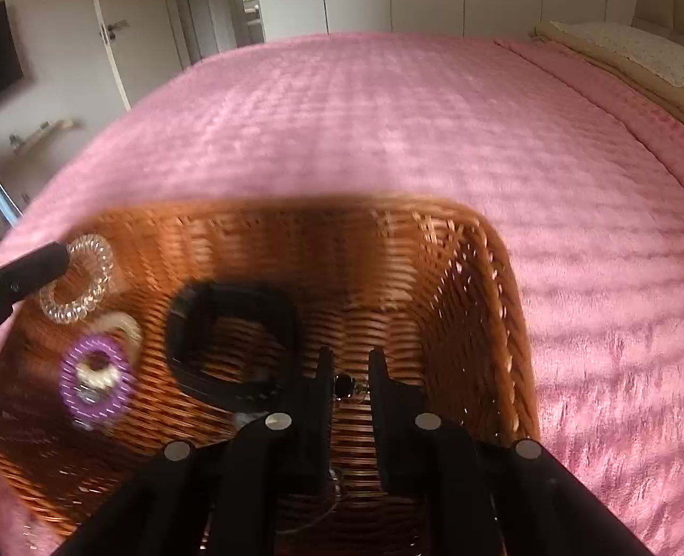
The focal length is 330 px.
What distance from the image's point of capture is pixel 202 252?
19.2cm

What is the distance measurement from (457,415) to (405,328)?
64 mm

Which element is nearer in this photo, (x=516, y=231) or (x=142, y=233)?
(x=142, y=233)

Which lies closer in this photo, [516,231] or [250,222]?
[250,222]

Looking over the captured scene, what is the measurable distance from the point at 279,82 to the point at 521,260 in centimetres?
53.8

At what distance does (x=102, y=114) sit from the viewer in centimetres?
143.5

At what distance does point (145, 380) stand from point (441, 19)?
6.598 feet

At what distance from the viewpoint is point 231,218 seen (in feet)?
0.581

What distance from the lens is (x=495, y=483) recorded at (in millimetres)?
60

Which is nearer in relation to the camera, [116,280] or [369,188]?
[116,280]

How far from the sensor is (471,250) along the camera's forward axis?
0.141 meters

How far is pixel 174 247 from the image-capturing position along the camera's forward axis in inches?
7.65

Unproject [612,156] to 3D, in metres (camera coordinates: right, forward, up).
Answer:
(0.365, 0.308, 0.167)

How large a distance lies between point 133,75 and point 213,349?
2.403 m

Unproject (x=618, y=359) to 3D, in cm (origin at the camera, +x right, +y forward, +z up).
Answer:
(17.5, 14.8, -5.2)

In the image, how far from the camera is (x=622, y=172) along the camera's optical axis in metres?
0.283

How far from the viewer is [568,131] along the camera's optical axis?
0.348m

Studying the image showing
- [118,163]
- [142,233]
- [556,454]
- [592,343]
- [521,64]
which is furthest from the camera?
[521,64]

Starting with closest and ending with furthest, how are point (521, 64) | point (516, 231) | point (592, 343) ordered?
point (592, 343) → point (516, 231) → point (521, 64)

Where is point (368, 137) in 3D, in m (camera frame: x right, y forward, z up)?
(0.028, 0.334, 0.153)

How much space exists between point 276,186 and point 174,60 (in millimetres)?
2766

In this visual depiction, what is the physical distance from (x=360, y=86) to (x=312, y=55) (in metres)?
0.345

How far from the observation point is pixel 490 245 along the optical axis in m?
0.133
